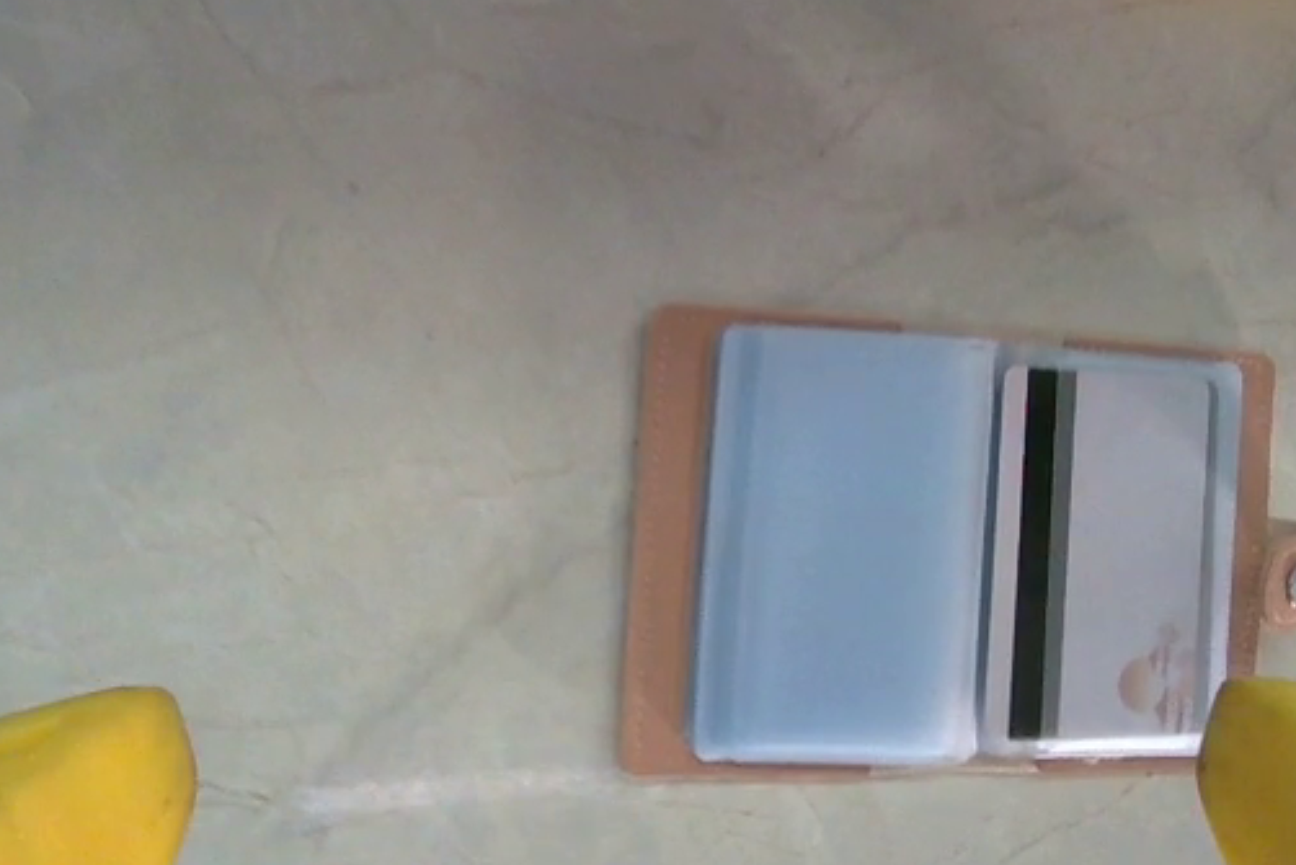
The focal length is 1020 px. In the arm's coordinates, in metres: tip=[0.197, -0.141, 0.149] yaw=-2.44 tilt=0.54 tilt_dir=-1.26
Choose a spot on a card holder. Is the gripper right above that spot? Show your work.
Card holder: pixel (946, 546)
Spot straight below the gripper: (552, 539)
Error right in the image ≈ 0.087 m
Error up in the image ≈ -0.003 m
Image right, in the arm's axes = (cos(yaw), sin(yaw)) = (cos(-2.44), sin(-2.44)) = (-0.764, -0.645)
Image up, in the arm's axes = (-sin(yaw), cos(yaw)) = (0.645, -0.764)
Move = error right × image right + error up × image up = 0.087 × (-0.764, -0.645) + (-0.003) × (0.645, -0.764) = (-0.068, -0.054) m
New position = tip + move = (0.197, -0.141) + (-0.068, -0.054) = (0.129, -0.195) m
Length of the move = √((-0.068)² + (-0.054)²) = 0.087 m
Lined up (within 0.02 m)? 0.087 ≥ 0.02, so no
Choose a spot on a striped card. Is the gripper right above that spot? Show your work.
Striped card: pixel (1113, 559)
Spot straight below the gripper: (552, 539)
Error right in the image ≈ 0.131 m
Error up in the image ≈ -0.007 m
Image right, in the arm's axes = (cos(yaw), sin(yaw)) = (cos(-2.44), sin(-2.44)) = (-0.764, -0.645)
Image up, in the arm's axes = (-sin(yaw), cos(yaw)) = (0.645, -0.764)
Move = error right × image right + error up × image up = 0.131 × (-0.764, -0.645) + (-0.007) × (0.645, -0.764) = (-0.105, -0.079) m
New position = tip + move = (0.197, -0.141) + (-0.105, -0.079) = (0.092, -0.220) m
Length of the move = √((-0.105)² + (-0.079)²) = 0.131 m
Lined up (within 0.02 m)? 0.131 ≥ 0.02, so no
